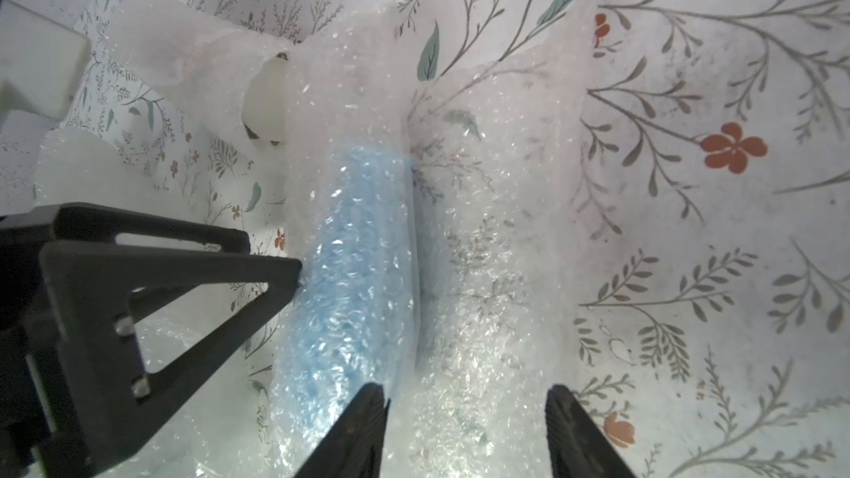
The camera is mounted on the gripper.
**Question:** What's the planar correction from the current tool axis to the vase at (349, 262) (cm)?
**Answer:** Left 5.4 centimetres, then up 0.3 centimetres

